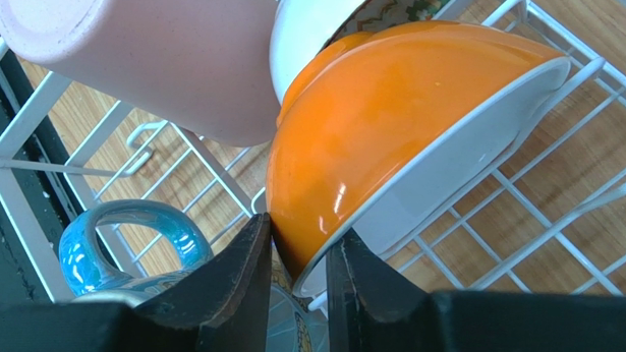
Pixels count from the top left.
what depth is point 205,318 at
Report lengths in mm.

~67 millimeters

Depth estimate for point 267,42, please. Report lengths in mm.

~195 millimeters

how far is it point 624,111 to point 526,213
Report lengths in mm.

~70 millimeters

